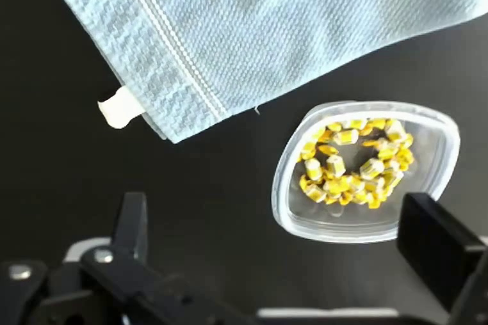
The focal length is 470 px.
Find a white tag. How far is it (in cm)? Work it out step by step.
Location: (121, 108)
Edge pixels: (105, 118), (135, 98)
Apparent size = √((135 - 105)² + (118 - 98)²) = 36 px
Actual size ≈ 3.8 cm
Distance = focal length × actual size / apparent size = 470 × 3.8 / 36 = 49.6 cm
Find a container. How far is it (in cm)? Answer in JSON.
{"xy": [344, 234], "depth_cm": 56.6}
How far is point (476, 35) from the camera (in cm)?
44.3
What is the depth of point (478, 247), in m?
0.126
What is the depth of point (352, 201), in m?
0.554
